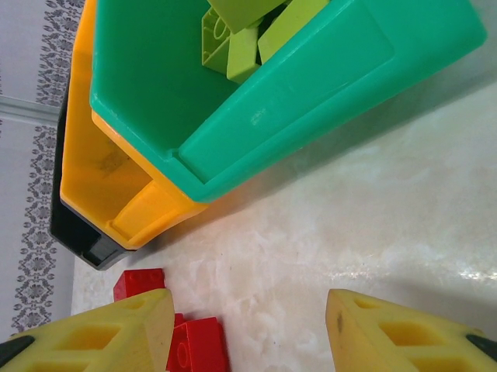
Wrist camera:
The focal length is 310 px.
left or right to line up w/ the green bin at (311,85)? Right!
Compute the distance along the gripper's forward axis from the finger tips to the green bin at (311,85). Looks like 0.9 in.
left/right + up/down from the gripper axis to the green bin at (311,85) Shift 0.7 in right and 2.4 in up.
